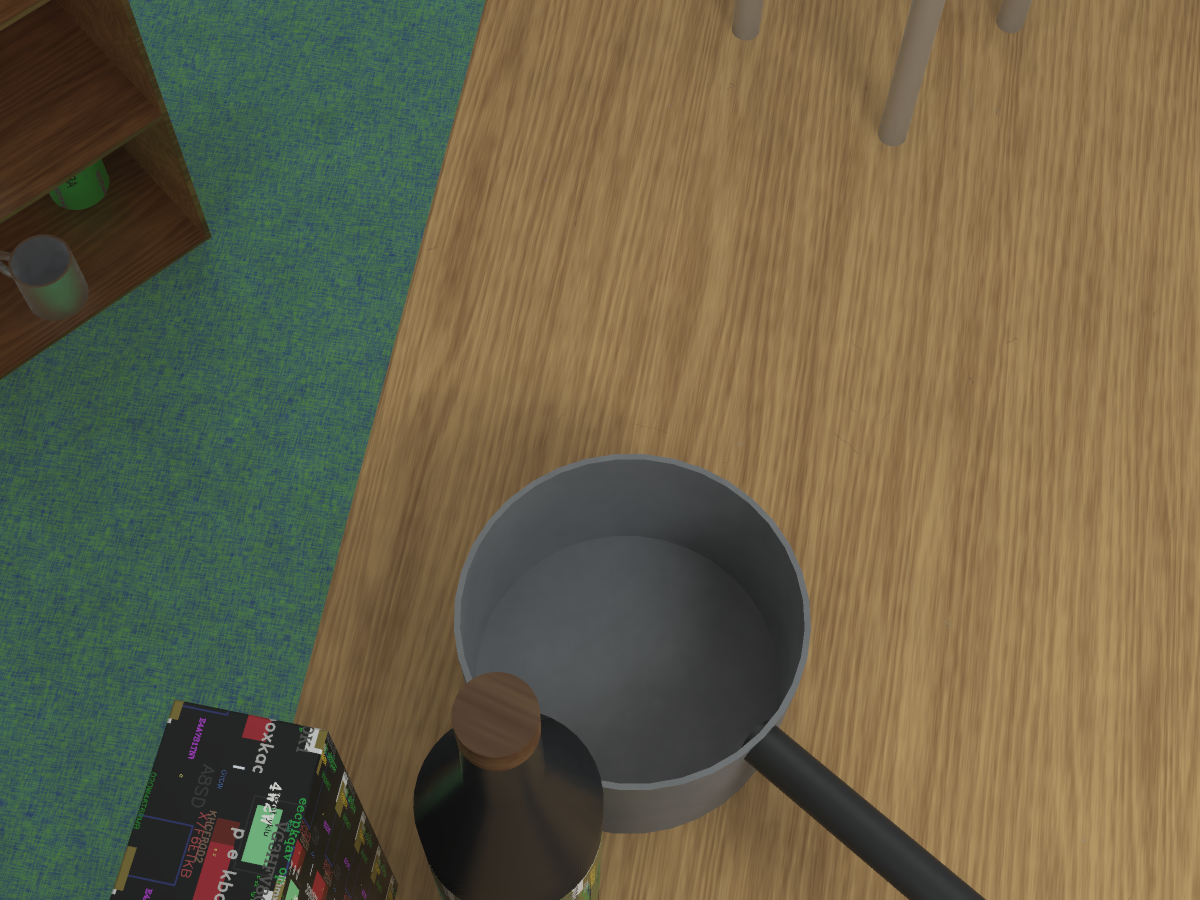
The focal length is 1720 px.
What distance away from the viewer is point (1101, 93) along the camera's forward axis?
3.518 feet

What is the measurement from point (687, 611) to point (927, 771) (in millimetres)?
149

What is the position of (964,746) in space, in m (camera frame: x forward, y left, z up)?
(0.888, -0.189, -0.153)

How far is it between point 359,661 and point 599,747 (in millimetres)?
135

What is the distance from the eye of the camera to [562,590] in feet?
3.02

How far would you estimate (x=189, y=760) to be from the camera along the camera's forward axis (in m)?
0.61

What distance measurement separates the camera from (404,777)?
0.88 metres

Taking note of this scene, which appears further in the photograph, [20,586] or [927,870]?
[20,586]

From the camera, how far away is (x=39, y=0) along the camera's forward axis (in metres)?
1.63

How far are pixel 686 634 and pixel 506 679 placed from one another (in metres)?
0.33

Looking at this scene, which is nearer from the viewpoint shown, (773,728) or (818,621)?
(773,728)

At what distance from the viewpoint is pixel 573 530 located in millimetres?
914

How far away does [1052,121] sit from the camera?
3.485 ft

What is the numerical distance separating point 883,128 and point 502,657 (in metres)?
0.40

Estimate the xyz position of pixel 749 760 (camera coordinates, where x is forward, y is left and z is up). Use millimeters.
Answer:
(795, -69, -144)

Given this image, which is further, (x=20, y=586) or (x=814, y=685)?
(x=20, y=586)

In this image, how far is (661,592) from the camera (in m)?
0.92
